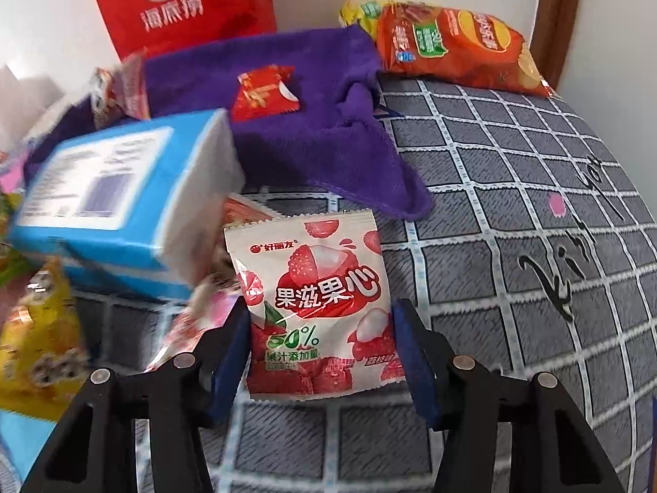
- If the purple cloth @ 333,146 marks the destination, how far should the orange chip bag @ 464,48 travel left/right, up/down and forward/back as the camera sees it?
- Left: 13.5 cm, down: 13.4 cm, back: 7.4 cm.
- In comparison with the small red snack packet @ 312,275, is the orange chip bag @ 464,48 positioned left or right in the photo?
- Right.
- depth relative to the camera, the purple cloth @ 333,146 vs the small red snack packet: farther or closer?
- Farther.
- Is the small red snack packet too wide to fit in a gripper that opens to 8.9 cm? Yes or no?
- No.
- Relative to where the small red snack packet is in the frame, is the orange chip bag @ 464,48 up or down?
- Up.
